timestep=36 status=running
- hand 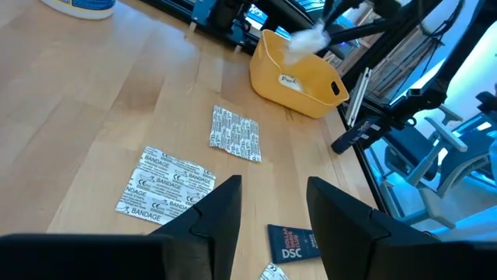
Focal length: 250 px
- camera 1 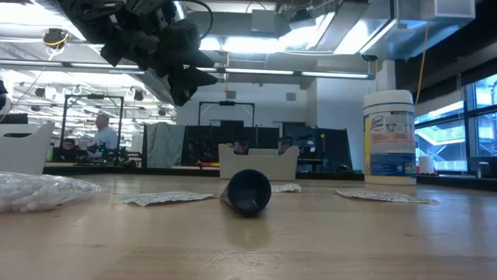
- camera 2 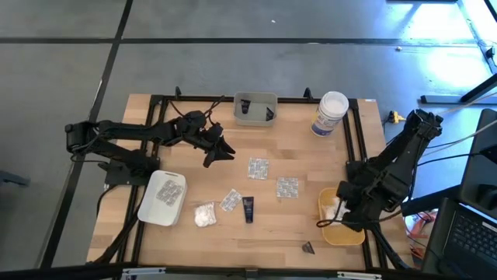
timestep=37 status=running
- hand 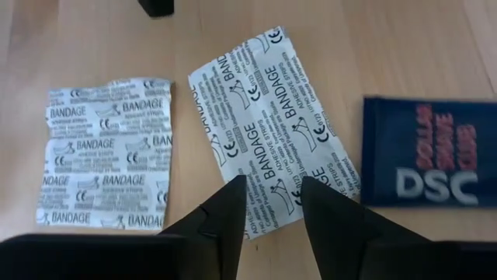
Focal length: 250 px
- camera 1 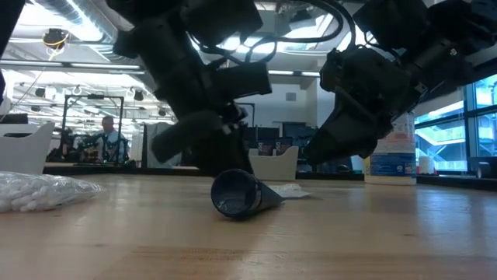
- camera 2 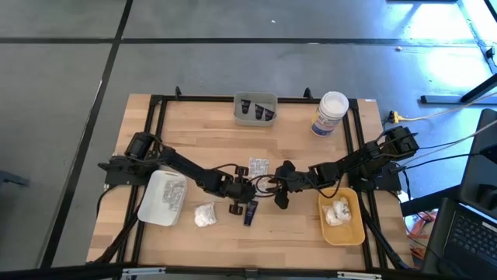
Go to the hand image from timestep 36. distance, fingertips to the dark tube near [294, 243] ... 22.4 cm
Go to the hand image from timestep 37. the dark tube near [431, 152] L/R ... right
